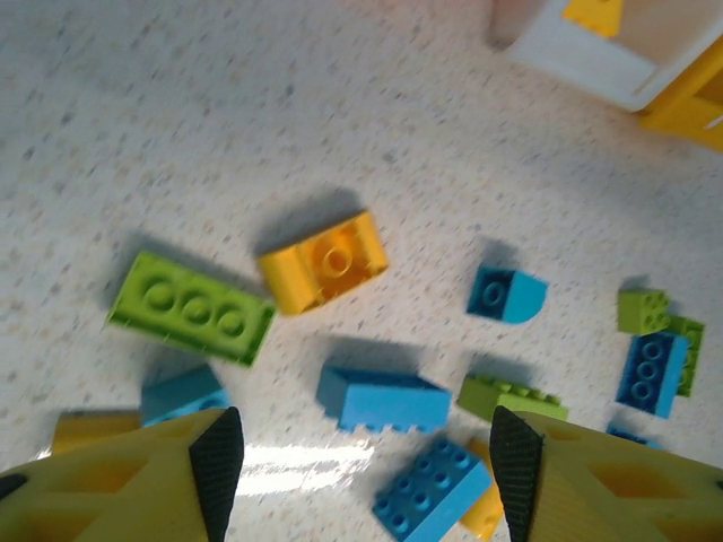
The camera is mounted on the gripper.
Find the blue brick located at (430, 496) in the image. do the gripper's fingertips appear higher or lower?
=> higher
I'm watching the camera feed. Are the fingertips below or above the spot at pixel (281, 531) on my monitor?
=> above
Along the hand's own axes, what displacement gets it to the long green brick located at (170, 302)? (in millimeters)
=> 84 left / 23 down / 90 forward
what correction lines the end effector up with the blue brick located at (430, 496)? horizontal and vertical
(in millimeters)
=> 35 right / 146 down
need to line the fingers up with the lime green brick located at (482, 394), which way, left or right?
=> right
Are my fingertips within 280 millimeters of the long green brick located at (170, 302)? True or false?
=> true
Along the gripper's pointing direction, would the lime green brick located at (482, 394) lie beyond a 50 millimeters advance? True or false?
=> true
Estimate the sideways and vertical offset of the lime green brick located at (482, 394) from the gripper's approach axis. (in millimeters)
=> 68 right / 111 down
